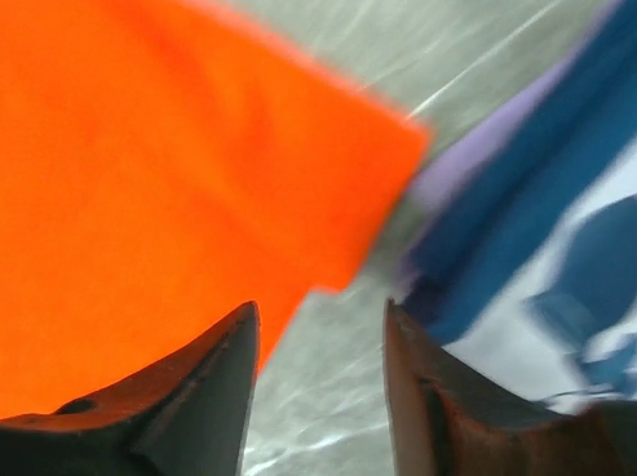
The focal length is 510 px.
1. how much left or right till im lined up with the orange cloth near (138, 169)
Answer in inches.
3.0 inches to the left
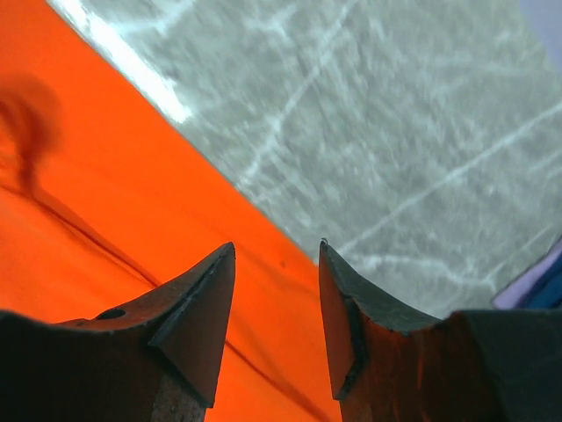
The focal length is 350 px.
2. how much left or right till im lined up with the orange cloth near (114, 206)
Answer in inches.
5.0 inches to the left
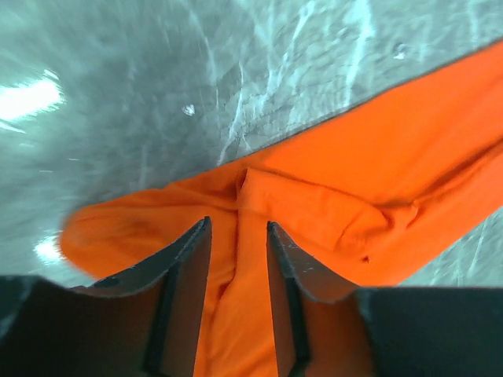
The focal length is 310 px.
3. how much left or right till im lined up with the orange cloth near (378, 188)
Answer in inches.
4.6 inches to the right
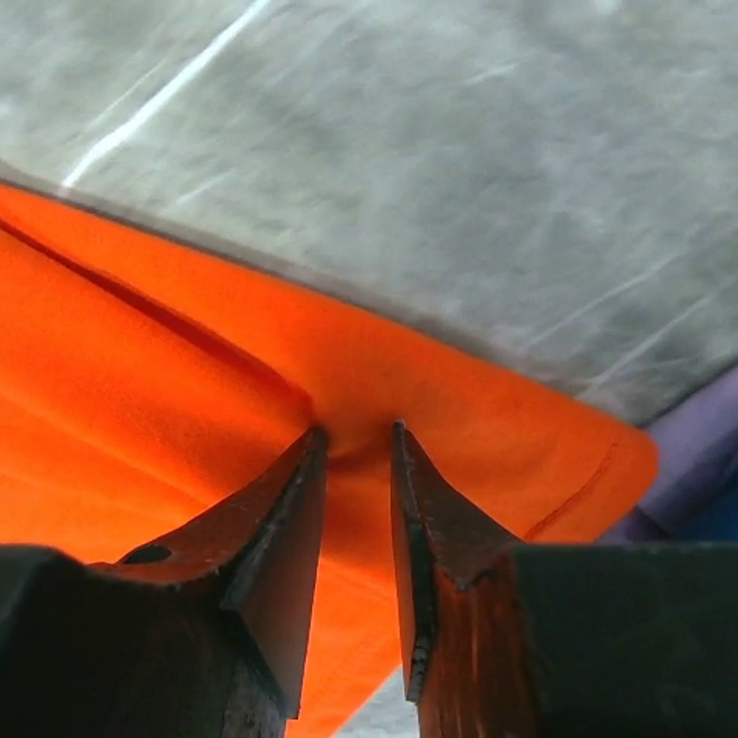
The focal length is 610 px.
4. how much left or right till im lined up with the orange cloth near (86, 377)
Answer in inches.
2.2 inches to the left
